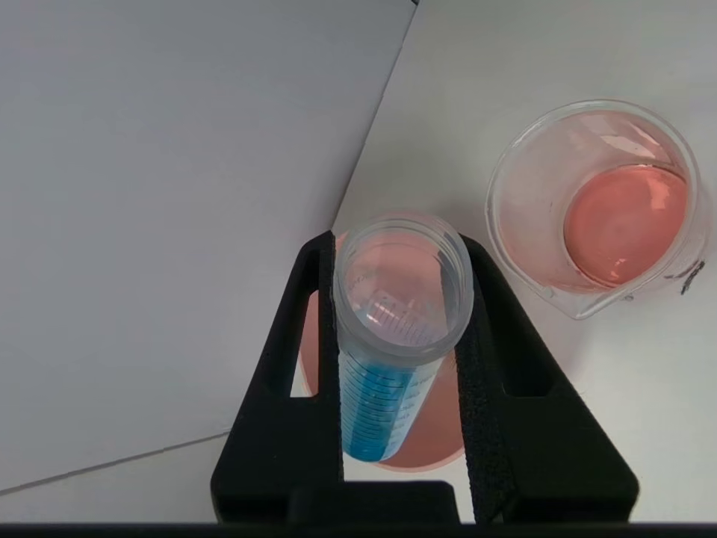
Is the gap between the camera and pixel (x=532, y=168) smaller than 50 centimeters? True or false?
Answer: true
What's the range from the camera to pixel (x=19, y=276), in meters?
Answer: about 0.257 meters
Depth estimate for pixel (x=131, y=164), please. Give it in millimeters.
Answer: about 274 millimeters
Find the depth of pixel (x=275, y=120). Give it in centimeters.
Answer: about 33.0 centimeters
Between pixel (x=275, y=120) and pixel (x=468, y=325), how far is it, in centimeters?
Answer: about 27.0 centimeters
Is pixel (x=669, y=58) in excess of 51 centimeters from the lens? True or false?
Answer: false
